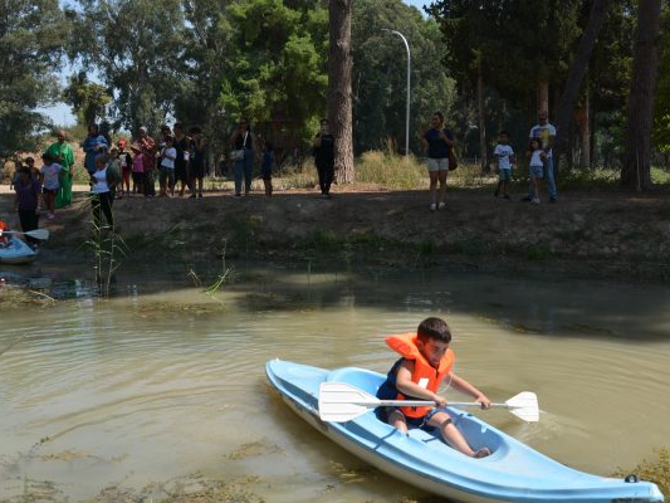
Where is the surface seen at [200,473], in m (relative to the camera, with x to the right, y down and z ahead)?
(-0.91, 1.50, 5.73)

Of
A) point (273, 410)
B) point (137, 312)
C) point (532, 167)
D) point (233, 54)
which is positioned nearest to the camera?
point (273, 410)

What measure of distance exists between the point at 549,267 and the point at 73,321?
8005mm

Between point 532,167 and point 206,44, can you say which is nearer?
point 532,167

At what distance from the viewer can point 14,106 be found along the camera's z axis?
46.5 metres

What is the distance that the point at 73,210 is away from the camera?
18.3m

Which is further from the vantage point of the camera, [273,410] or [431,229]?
[431,229]

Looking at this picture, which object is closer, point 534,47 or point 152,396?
point 152,396

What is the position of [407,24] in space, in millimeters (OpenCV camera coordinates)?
(4701, -14657, 54914)

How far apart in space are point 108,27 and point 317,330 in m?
45.8

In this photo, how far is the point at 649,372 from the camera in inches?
323

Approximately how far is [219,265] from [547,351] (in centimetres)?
792

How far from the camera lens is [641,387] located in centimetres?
773

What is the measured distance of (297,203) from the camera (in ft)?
57.3

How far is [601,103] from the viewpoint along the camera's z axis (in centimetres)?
3440

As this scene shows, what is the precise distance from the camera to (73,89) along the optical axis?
50815 millimetres

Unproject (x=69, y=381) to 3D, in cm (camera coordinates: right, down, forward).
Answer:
(-249, 122, 789)

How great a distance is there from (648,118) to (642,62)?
121 cm

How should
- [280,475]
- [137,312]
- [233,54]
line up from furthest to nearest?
1. [233,54]
2. [137,312]
3. [280,475]

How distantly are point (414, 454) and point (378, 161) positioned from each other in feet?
60.7

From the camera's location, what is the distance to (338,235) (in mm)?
16382

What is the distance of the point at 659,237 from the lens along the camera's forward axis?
14586mm

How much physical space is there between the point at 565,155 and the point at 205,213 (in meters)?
25.5
